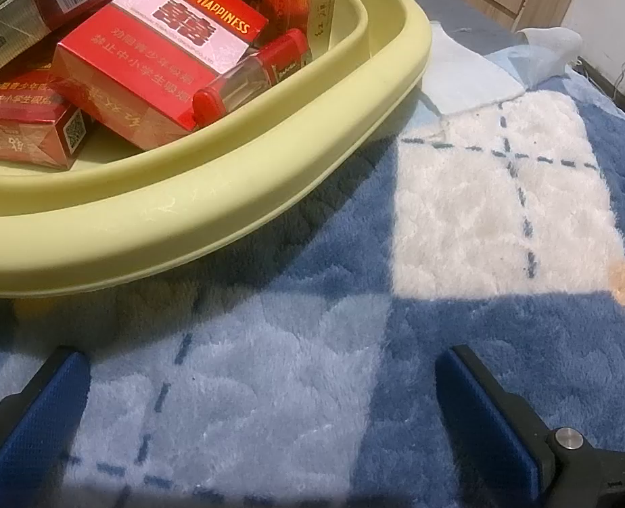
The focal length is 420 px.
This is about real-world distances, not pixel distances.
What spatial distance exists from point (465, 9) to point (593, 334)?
0.902 ft

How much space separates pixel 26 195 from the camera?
0.106 m

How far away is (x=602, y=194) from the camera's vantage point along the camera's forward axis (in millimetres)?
176

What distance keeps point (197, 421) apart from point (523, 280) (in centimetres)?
12.2

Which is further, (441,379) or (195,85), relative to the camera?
(195,85)

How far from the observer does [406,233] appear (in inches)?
6.01

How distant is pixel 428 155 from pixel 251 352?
0.113 m

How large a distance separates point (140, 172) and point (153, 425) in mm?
74

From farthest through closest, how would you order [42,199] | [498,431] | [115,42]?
[115,42] > [42,199] > [498,431]

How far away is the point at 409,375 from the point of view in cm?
12.3

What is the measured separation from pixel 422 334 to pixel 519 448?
2.29 inches

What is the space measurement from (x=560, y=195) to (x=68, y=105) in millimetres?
216

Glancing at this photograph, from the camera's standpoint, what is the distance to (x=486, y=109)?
204 millimetres

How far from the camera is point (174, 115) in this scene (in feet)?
0.465

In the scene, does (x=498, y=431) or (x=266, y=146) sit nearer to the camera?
(x=498, y=431)

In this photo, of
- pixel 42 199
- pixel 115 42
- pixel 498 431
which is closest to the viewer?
pixel 498 431

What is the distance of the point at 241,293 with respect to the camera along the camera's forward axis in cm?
13.3

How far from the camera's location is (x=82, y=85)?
135mm

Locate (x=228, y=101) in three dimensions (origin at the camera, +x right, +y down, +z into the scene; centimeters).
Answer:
(-3.1, -5.8, 15.2)

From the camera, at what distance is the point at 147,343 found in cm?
12.0

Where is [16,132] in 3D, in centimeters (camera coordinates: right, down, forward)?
(-11.8, -4.8, 13.6)

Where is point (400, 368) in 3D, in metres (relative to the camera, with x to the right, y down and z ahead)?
(0.027, 0.035, 0.124)

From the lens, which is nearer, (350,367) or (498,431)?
(498,431)
